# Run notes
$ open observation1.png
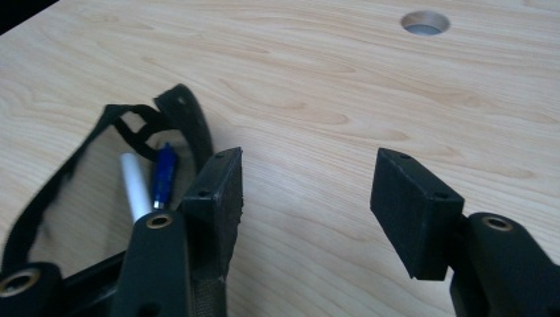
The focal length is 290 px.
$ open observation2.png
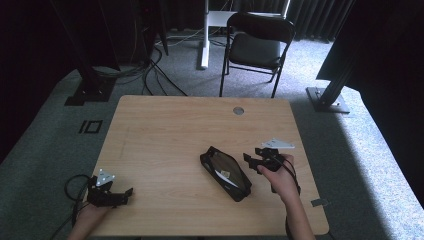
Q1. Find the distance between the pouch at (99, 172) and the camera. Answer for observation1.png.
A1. 249 millimetres

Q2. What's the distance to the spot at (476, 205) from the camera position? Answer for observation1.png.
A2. 190 millimetres

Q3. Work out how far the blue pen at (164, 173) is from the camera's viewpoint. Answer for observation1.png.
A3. 225 millimetres

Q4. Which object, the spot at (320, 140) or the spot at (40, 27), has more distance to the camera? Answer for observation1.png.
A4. the spot at (40, 27)

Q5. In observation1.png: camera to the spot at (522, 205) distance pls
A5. 186 millimetres

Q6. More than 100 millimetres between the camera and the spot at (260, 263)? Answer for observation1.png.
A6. yes

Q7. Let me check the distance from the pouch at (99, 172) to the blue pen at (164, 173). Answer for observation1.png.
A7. 71 millimetres

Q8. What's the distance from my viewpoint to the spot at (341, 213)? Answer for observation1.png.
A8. 199 millimetres

